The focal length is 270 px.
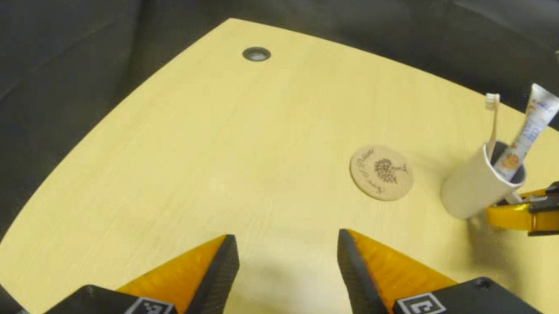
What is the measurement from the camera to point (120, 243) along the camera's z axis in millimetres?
234

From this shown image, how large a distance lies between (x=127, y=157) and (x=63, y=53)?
18.20 inches

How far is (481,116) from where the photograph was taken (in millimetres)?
439

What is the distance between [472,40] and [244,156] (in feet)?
2.01

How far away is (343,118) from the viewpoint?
0.39 metres

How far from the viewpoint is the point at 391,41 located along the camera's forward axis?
0.55m

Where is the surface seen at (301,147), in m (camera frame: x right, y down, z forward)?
(0.029, -0.015, 0.351)

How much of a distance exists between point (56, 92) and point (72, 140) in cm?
19.5

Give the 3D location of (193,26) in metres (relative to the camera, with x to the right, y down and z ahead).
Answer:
(-0.275, -0.459, 0.713)

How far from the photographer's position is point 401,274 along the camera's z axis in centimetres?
9.5

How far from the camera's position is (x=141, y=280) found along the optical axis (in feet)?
0.30

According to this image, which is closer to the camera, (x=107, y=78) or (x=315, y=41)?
(x=315, y=41)

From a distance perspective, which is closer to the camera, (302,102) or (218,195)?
(218,195)

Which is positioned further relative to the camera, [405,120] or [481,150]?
[405,120]

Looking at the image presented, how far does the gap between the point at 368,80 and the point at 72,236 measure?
1.777ft

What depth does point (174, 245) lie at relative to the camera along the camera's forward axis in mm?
248

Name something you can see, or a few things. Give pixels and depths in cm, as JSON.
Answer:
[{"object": "toothbrush", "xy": [493, 107], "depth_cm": 21.7}, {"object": "coaster", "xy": [381, 172], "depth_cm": 33.5}, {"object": "cup", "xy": [481, 184], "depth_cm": 24.7}]

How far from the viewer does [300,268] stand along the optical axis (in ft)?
0.83
